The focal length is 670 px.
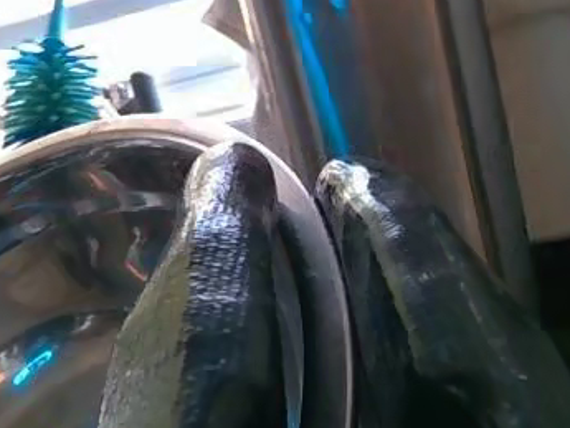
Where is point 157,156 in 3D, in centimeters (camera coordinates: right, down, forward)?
(-2.9, -1.3, 14.8)

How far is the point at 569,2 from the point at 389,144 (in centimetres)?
16.9

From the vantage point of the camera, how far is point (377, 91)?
300 millimetres

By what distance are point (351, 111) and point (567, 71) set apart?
0.171 metres

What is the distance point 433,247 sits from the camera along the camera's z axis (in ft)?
0.234

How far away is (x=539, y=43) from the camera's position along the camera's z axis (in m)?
0.392

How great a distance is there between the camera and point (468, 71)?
29.8 cm

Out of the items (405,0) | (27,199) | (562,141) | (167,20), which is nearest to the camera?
(27,199)

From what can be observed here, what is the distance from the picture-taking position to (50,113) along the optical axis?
0.376m

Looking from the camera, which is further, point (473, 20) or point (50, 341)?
point (473, 20)

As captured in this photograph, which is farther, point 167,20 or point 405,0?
point 167,20

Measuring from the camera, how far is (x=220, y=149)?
3.81 inches

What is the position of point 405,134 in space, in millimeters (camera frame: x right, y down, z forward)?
(54, -37, 304)

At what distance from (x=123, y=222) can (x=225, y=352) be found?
10.9 cm

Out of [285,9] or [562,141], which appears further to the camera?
[562,141]

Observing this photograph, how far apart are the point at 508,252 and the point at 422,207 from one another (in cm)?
26.0

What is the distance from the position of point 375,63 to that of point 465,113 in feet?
0.150

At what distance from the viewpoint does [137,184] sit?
156 mm

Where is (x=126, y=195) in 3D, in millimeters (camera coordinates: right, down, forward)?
(-39, -5, 159)

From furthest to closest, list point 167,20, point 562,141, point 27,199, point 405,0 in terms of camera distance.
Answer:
point 167,20 > point 562,141 > point 405,0 > point 27,199

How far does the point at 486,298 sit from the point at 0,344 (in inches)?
5.69

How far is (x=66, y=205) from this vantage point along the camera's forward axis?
167 millimetres

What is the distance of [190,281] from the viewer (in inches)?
2.60
